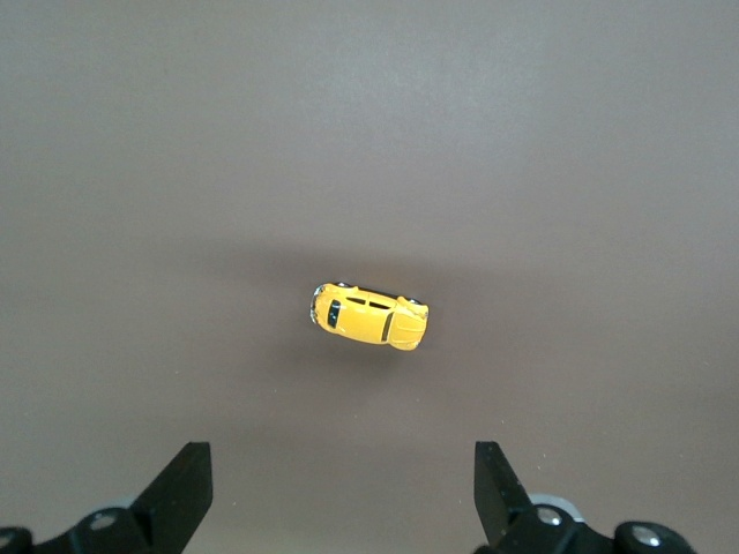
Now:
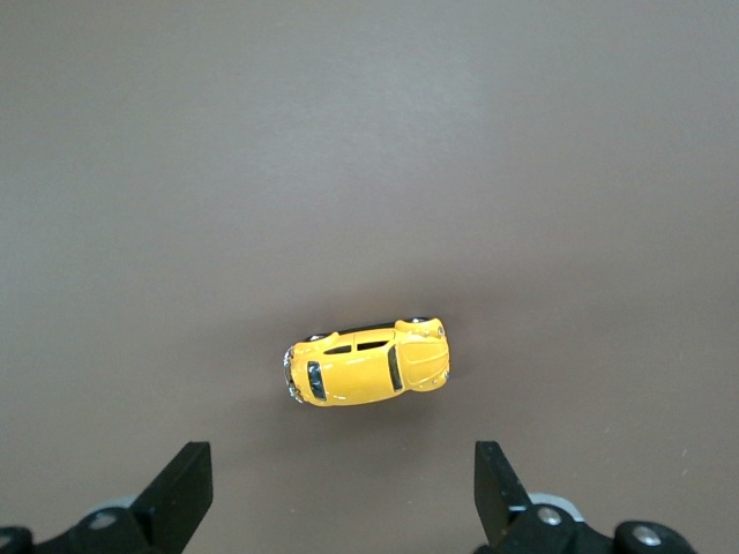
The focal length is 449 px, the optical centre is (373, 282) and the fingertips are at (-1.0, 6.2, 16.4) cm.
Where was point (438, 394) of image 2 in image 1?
[405, 353]
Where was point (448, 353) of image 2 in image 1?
[424, 331]
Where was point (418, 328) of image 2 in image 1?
[412, 307]
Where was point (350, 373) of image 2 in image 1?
[357, 318]
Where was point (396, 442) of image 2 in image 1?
[364, 374]
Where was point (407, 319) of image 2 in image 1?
[406, 297]
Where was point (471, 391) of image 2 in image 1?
[428, 361]
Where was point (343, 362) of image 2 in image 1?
[355, 309]
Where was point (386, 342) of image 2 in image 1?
[388, 307]
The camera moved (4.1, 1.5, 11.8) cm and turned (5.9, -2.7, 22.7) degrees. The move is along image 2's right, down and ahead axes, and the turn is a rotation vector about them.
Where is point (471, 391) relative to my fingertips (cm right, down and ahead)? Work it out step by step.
In image 1: (428, 361)
Lens distortion: small
Corrected for the turn = (428, 361) rotated by (-5.9, 2.7, -22.7) degrees = (487, 377)
Disparity in x = 487 − 471 = 16 px
Pixels from centre = 487 − 373 = 114 px
Depth = (focal length × move right − pixels from centre × move ahead) ÷ disparity = (449 × 4.1 − 114 × 11.8) ÷ 16 = (1840.9 − 1345.2) ÷ 16 = 495.7 ÷ 16 = 31.0 cm
Right of the camera = (x − centre x) × depth ÷ focal length = (471 − 373) × 31.0 ÷ 449 = 6.8 cm
Down from the camera = (y − centre y) × depth ÷ focal length = (391 − 282) × 31.0 ÷ 449 = 7.5 cm
Offset = (right, down, depth) − fingertips = (6.8, 7.5, 31.0) − (-1.0, 6.2, 16.4) = (7.8, 1.3, 14.6) cm
Would the fingertips close on that exact spot? no
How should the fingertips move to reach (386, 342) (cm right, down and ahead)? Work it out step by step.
In image 1: (388, 307)
Lens distortion: small
Corrected for the turn = (388, 307) rotated by (-5.9, 2.7, -22.7) degrees = (427, 341)
Disparity in x = 427 − 386 = 41 px
Pixels from centre = 427 − 373 = 54 px
Depth = (focal length × move right − pixels from centre × move ahead) ÷ disparity = (449 × 4.1 − 54 × 11.8) ÷ 41 = (1840.9 − 637.2) ÷ 41 = 1203.7 ÷ 41 = 29.4 cm
Right of the camera = (x − centre x) × depth ÷ focal length = (386 − 373) × 29.4 ÷ 449 = 0.9 cm
Down from the camera = (y − centre y) × depth ÷ focal length = (342 − 282) × 29.4 ÷ 449 = 3.9 cm
Offset = (right, down, depth) − fingertips = (0.9, 3.9, 29.4) − (-1.0, 6.2, 16.4) = (1.9, -2.3, 13.0) cm
Would the fingertips close on that exact spot? no
